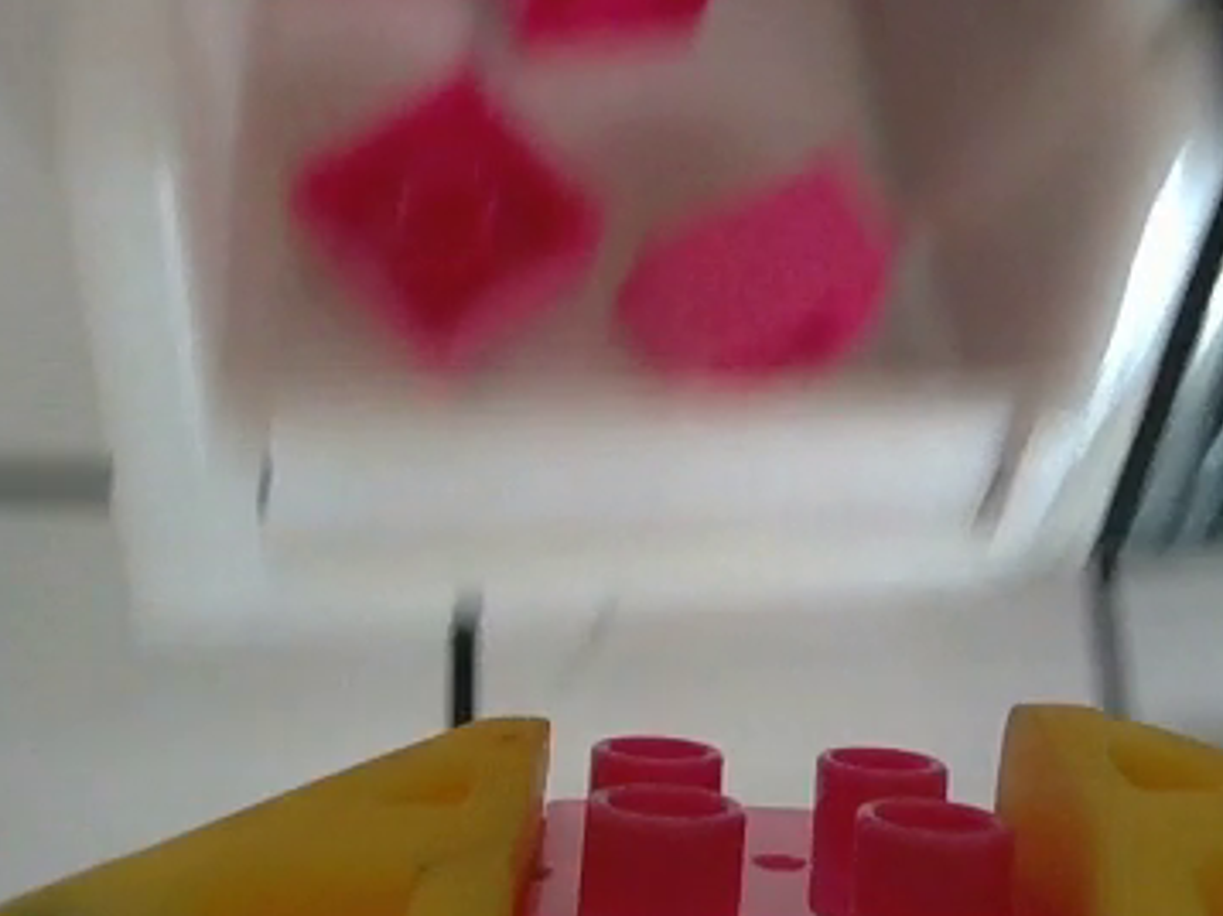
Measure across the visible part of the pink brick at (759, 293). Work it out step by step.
Physical size ≈ 3.9 cm
Endpoints: (637, 347), (890, 236)
Apparent size = √((890 − 637)² + (347 − 236)²) = 276 px
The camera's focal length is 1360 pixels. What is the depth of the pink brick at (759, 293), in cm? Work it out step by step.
Depth = focal length × physical size / apparent size = 1360 × 3.9 / 276 = 19.2 cm
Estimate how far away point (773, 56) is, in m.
0.230
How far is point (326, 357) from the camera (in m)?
0.195
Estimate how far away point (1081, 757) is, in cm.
8.2
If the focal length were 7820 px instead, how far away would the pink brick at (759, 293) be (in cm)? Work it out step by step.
Depth = focal length × physical size / apparent size = 7820 × 3.9 / 276 = 110.5 cm
